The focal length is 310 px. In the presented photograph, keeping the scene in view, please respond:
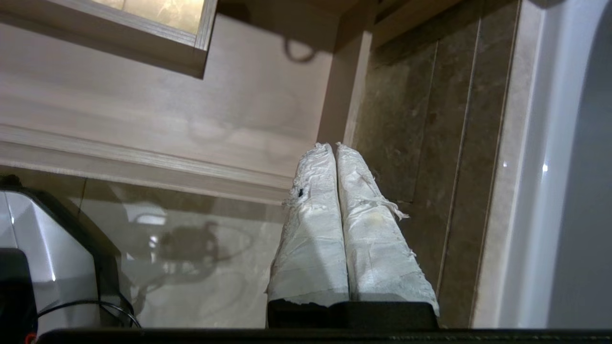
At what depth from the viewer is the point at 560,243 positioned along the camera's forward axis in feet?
1.361

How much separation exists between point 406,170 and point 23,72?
2.097 feet

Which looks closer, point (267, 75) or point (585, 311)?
point (585, 311)

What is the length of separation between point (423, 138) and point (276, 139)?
0.917 ft

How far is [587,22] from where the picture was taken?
427mm

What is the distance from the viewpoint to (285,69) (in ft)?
2.035

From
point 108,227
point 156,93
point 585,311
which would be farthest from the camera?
point 108,227

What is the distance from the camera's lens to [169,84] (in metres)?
0.537

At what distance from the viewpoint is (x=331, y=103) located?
0.625m

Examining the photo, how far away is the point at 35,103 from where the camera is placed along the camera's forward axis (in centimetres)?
46.4

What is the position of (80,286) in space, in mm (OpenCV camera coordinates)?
(-392, 192, 523)

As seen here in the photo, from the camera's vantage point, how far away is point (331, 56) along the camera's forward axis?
0.657 meters

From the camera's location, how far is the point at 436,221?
49.0cm

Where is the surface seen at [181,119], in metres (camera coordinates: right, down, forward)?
(-0.227, -0.100, 0.549)

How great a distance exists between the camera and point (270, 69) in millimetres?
608

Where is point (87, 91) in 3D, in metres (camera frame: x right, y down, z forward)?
(-0.356, -0.134, 0.490)

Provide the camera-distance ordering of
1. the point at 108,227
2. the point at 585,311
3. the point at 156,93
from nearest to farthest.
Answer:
the point at 585,311 < the point at 156,93 < the point at 108,227

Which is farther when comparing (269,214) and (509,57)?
(269,214)

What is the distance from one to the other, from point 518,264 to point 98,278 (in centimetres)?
67.5

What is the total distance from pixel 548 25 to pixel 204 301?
92.3cm

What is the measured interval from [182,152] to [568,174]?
60.1 cm

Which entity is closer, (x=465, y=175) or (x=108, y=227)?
(x=465, y=175)

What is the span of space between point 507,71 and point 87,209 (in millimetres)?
873
